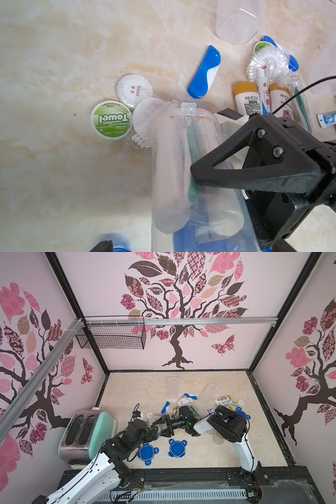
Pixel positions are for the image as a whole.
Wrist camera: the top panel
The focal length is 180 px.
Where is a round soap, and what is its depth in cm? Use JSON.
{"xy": [134, 90], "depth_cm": 23.8}
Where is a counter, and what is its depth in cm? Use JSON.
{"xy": [15, 163], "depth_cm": 17.9}
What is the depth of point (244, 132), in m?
0.148
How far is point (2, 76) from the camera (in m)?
0.190
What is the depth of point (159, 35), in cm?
27.5
